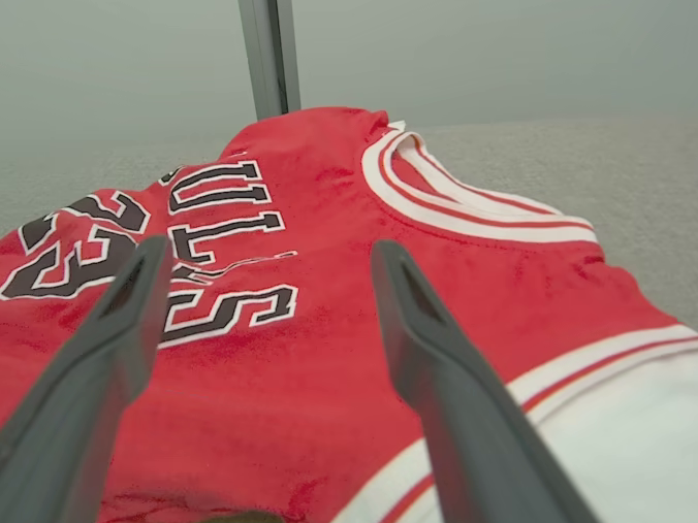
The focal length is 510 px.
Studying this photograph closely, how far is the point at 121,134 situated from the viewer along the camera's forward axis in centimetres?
69.3

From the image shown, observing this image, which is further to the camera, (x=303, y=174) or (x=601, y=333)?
(x=303, y=174)

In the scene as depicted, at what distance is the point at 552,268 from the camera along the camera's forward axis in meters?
0.245

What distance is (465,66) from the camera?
638mm

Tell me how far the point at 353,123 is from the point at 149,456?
259 millimetres

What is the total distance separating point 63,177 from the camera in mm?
360

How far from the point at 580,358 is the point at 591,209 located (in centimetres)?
12.1

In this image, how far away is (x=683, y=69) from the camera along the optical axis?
63.7cm

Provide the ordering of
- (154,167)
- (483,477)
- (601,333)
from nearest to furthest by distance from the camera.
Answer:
(483,477) → (601,333) → (154,167)

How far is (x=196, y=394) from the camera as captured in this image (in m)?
0.193

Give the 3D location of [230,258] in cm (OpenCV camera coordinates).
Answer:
(-5.9, -0.2, 24.7)

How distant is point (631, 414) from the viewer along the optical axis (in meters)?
0.190

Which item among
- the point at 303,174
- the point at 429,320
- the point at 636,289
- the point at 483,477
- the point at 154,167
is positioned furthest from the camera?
the point at 154,167

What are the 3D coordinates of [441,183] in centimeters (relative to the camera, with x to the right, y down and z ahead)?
(5.3, -4.7, 30.6)

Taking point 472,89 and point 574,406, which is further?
point 472,89

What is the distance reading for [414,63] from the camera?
637 mm

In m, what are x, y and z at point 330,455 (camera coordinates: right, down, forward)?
(-0.007, 0.065, 0.175)

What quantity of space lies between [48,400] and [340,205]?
0.749ft

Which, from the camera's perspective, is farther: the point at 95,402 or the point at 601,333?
the point at 601,333

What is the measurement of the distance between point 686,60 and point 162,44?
2.108 feet

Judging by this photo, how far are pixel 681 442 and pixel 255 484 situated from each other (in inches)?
5.55

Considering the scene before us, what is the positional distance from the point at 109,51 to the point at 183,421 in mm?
609

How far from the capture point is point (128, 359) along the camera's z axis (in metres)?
0.079
